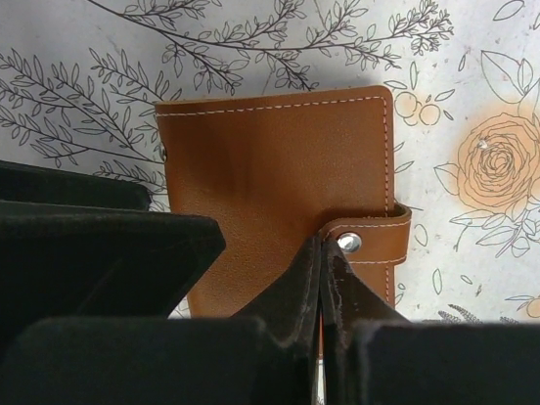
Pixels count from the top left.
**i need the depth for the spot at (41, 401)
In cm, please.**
I'd say 3.2 cm.

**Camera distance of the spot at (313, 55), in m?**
The camera is 0.145 m from the spot at (313, 55).

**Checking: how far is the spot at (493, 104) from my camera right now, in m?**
Close to 0.152 m.

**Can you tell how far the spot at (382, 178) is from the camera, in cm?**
About 14.2 cm from the camera.

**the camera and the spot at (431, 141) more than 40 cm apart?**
No.

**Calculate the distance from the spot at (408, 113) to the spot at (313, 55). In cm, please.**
~4.1 cm

